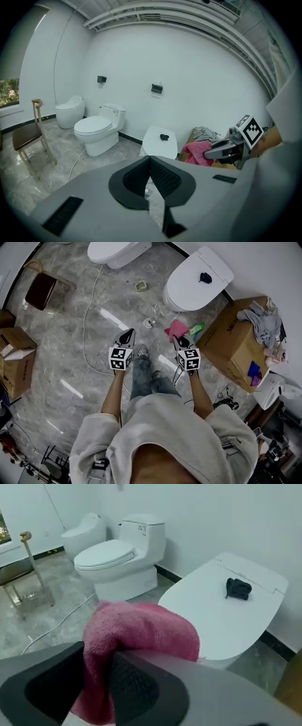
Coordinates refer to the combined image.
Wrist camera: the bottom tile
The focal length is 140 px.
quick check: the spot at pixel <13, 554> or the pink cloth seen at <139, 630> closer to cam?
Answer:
The pink cloth seen at <139, 630>
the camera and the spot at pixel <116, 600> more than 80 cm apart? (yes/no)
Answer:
Yes
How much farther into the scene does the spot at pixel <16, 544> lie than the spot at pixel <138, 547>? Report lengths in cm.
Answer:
About 42 cm
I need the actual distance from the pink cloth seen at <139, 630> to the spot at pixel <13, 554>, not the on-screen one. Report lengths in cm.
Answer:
About 275 cm
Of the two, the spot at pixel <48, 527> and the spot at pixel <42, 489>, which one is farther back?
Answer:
The spot at pixel <48, 527>
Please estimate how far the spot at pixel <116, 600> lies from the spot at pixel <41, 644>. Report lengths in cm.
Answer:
About 70 cm
